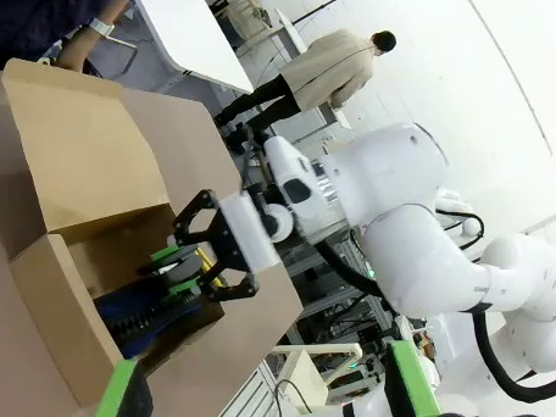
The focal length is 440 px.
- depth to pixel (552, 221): 359.3cm
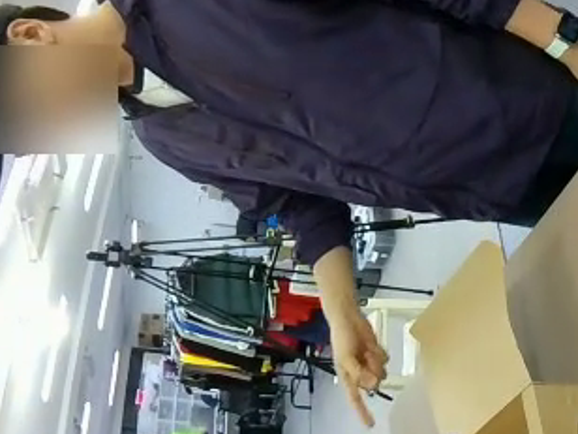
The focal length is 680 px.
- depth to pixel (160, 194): 604.9cm
